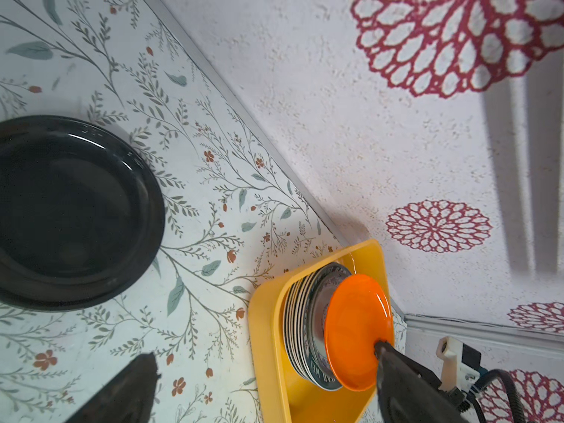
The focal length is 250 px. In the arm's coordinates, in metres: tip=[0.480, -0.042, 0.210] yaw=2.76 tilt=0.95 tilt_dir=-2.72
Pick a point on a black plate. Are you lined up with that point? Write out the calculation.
Black plate: pixel (47, 210)
Going straight down, the gripper lands at: (111, 308)
Error right in the picture ≈ -0.054 m
Error up in the picture ≈ 0.078 m
Picture right, in the arm's axes = (cos(yaw), sin(yaw)) = (cos(2.76), sin(2.76)) = (-0.928, 0.372)
Picture up, in the arm's axes = (-sin(yaw), cos(yaw)) = (-0.372, -0.928)
Move = error right × picture right + error up × picture up = -0.054 × (-0.928, 0.372) + 0.078 × (-0.372, -0.928) = (0.021, -0.092) m
Goal = tip + move = (0.480, -0.042) + (0.021, -0.092) = (0.501, -0.134) m
Distance to move = √(0.021² + (-0.092)²) = 0.094 m
Lined up (within 0.02 m)? 0.094 ≥ 0.02, so no
